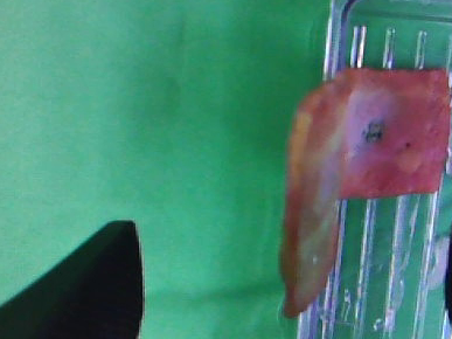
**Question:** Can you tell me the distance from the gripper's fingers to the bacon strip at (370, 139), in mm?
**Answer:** 80 mm away.

